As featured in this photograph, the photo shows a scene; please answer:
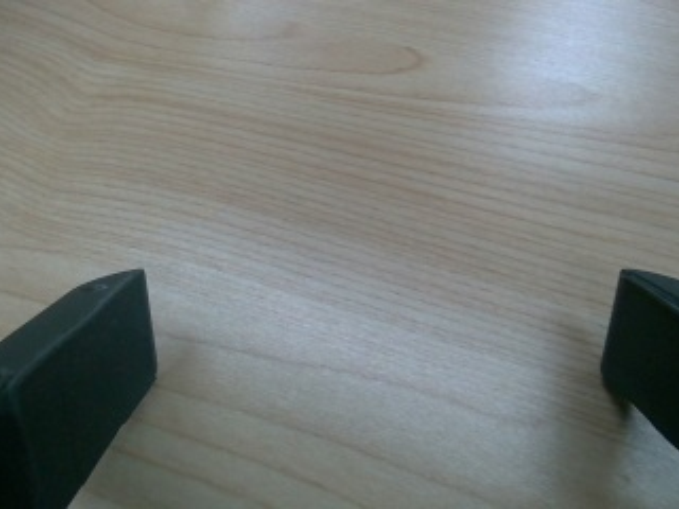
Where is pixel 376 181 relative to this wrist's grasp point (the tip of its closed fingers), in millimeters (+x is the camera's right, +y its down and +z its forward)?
(1, -25, 6)

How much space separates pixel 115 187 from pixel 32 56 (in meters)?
0.064

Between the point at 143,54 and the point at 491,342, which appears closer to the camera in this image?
the point at 491,342

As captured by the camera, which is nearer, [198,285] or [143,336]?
[143,336]

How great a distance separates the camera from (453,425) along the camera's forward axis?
0.300ft

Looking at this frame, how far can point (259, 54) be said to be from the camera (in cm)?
14.2

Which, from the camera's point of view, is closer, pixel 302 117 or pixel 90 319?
pixel 90 319

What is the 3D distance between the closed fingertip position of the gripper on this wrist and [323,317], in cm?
1.7

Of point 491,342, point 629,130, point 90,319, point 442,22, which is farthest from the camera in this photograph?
point 442,22

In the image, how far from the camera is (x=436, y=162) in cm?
12.1

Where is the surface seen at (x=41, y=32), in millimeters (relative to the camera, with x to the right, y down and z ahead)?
(-98, -73, 150)

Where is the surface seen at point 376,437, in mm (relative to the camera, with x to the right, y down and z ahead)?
(7, 36, 91)

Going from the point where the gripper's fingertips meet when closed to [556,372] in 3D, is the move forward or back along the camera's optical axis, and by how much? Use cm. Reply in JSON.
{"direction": "back", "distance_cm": 1.7}

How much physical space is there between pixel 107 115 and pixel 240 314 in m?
0.076

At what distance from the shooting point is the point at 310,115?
5.11 inches

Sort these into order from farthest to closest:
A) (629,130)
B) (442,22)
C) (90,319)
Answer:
(442,22), (629,130), (90,319)

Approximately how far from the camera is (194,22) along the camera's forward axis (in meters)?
0.150

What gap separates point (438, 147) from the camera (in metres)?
0.123

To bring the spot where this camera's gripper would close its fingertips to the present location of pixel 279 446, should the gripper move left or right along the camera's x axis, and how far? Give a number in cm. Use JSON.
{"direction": "left", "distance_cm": 2.1}

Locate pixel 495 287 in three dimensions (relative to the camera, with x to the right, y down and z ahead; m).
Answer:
(0.035, 0.007, 0.105)

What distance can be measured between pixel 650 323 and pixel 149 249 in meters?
0.104

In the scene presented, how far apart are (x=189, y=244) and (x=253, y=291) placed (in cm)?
2.1

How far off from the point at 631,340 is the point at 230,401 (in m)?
0.075

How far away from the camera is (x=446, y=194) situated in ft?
0.382

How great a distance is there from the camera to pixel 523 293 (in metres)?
0.104

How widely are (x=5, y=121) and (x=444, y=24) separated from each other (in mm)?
136

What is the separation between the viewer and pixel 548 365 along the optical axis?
3.78 inches
